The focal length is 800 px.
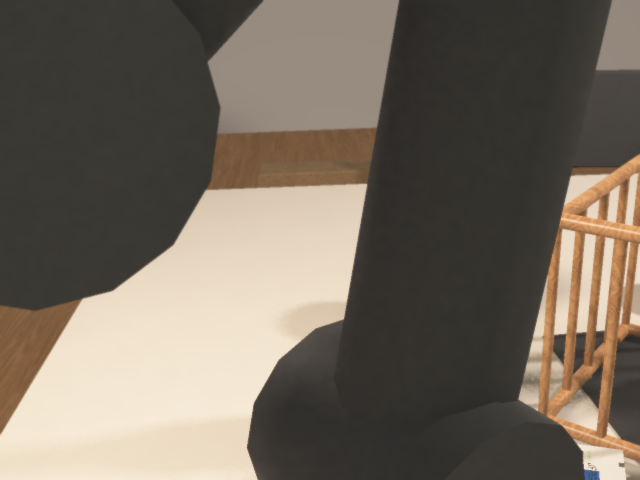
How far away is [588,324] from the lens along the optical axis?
66.9 centimetres

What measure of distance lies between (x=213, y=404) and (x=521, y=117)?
1.623 ft

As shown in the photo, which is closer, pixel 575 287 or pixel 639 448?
pixel 639 448

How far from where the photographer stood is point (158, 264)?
3.168 ft

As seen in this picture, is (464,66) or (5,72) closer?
(5,72)

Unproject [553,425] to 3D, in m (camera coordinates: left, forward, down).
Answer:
(-0.076, 0.261, 0.061)

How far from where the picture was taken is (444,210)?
0.799ft

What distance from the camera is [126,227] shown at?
19.8cm

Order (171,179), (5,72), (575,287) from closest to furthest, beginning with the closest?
1. (5,72)
2. (171,179)
3. (575,287)

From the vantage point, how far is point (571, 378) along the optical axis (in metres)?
0.64

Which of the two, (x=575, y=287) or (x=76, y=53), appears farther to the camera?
(x=575, y=287)

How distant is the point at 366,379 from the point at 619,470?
1.113 feet

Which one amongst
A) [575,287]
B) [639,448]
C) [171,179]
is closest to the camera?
[171,179]

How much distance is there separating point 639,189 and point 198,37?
59.4cm

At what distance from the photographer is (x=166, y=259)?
38.57 inches

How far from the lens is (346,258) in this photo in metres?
0.96

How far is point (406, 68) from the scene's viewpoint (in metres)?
0.25

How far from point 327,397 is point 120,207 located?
12.0 cm

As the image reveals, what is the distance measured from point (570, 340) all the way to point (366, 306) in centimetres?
41.2

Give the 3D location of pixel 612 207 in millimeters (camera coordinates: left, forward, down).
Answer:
(-404, 1100, -45)

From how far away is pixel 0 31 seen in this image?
0.557 feet

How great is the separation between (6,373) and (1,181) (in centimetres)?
227.5

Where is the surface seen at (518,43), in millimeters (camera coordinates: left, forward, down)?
(-57, 230, -57)
